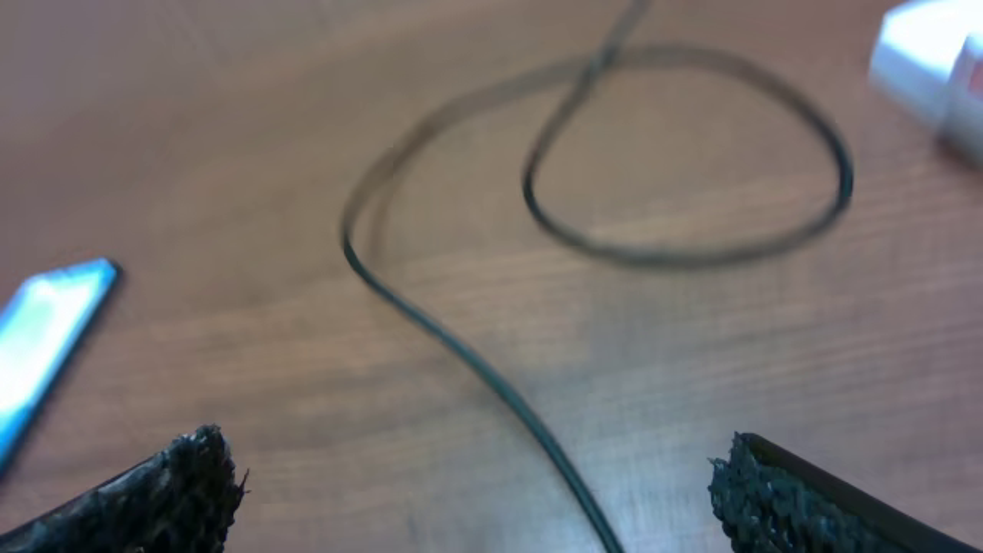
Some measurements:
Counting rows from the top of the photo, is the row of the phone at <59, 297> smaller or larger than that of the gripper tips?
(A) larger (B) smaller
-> B
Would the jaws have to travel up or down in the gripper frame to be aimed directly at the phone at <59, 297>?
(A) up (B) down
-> B
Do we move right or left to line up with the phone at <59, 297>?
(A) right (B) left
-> B
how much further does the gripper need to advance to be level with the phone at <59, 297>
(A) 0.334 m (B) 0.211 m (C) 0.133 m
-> B
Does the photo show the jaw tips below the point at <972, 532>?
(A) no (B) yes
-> A
